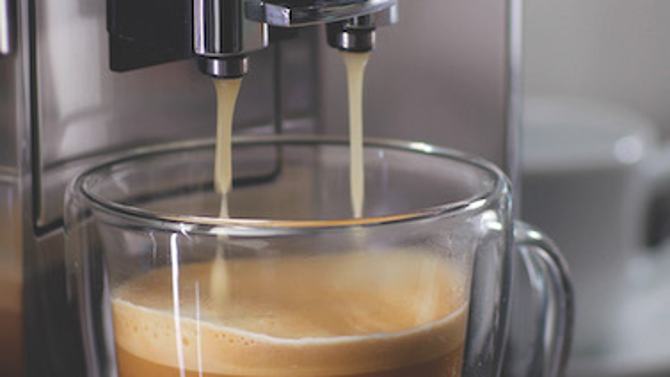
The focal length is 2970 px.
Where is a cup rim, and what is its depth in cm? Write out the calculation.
Position in the image: (276, 223)
Opposite edges: (73, 191), (507, 184)
Size in pixels = √((507 − 73)² + (191 − 184)²) = 434 px
Actual size ≈ 7.6 cm
Distance = focal length × actual size ÷ size in pixels = 2970 × 7.6 ÷ 434 = 52.0 cm
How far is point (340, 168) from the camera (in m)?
0.57
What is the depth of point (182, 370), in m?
0.52
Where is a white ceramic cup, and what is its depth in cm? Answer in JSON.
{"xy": [617, 201], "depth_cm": 84.0}
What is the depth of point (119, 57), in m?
0.55
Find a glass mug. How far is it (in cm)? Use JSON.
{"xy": [304, 372], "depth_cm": 51.7}
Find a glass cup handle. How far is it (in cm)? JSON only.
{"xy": [532, 349], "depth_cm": 60.3}
